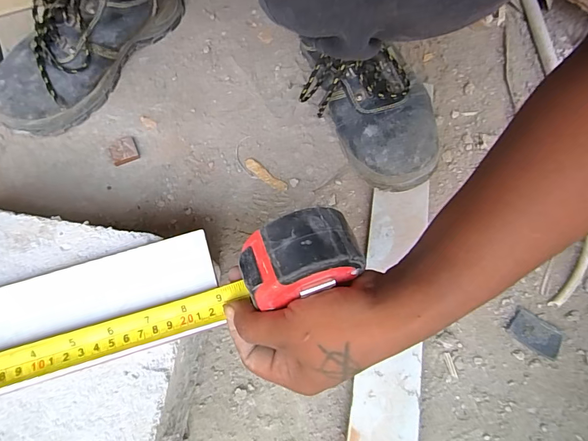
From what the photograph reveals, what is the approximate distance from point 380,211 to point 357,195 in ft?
0.11

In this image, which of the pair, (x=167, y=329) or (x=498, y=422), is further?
(x=498, y=422)

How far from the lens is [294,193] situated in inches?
17.22

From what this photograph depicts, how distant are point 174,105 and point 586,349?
0.53 metres

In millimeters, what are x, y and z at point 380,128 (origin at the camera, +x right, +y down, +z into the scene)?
(89, -95, 395)

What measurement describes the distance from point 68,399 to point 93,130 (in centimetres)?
32.1

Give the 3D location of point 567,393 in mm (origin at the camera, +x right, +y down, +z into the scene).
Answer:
(266, 169, 376)

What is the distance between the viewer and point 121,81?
48.9cm

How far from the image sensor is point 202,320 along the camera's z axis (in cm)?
27.2

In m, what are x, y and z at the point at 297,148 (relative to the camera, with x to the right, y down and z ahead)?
(0.004, -0.087, 0.464)

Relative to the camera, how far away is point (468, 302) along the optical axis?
206 millimetres

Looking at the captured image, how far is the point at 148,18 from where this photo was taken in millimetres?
476

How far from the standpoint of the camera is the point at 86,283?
0.28m

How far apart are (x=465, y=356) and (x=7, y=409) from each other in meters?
0.39

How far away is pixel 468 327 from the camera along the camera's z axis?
0.40 metres

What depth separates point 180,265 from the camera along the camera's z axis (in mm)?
286

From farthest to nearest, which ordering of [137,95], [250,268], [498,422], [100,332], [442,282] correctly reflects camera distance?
[137,95] > [498,422] > [100,332] > [250,268] > [442,282]

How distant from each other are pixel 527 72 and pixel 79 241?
57.9 centimetres

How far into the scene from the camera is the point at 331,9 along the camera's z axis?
17.3 cm

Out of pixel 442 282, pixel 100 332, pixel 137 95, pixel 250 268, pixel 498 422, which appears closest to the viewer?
pixel 442 282

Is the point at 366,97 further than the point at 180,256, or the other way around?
the point at 366,97

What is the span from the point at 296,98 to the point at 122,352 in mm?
350

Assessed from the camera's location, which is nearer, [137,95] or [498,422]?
[498,422]
